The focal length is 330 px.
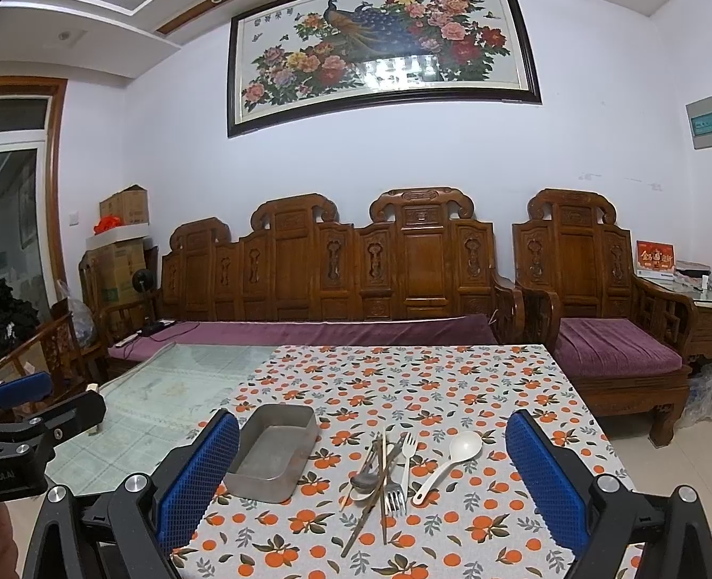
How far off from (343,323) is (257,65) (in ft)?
5.554

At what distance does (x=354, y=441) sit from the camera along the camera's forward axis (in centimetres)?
55.0

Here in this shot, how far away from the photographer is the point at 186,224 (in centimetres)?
197.9

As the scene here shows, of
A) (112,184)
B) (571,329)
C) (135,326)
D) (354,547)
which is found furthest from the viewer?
(112,184)

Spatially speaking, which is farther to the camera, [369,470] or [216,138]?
[216,138]

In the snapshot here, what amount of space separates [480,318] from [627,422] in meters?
0.861

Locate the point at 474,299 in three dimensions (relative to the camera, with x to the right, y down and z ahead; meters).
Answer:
(0.566, 0.043, 1.506)

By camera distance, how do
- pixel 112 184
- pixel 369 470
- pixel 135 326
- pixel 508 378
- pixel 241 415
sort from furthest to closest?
pixel 112 184 → pixel 135 326 → pixel 508 378 → pixel 241 415 → pixel 369 470

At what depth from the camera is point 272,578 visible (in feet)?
0.891

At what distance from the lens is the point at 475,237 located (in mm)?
1522

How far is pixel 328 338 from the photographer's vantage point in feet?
4.626

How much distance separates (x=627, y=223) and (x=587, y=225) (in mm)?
280

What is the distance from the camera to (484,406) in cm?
61.2

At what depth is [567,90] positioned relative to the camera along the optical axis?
1269mm

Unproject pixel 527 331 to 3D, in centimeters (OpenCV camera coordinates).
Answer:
(62.6, 14.4, 107.3)

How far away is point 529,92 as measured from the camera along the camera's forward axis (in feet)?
4.351

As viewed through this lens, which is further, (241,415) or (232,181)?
(232,181)

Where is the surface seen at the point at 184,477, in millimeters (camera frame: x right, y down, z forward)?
(-49, 51, 72)

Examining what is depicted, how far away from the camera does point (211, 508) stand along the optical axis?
1.271 ft

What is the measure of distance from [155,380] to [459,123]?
1.734m

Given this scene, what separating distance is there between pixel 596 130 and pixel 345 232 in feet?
5.015

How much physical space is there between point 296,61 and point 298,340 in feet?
5.267
